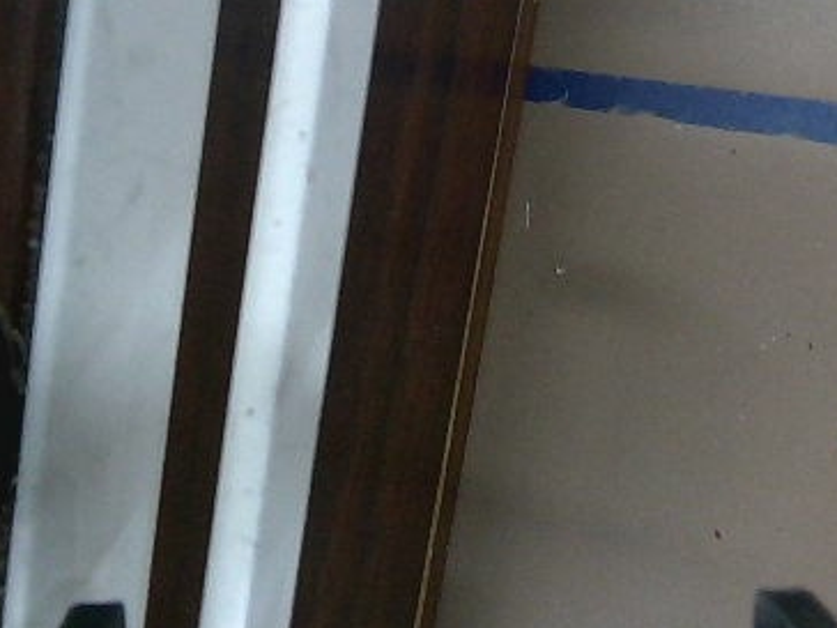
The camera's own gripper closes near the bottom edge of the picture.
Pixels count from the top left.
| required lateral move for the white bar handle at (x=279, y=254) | Left. |
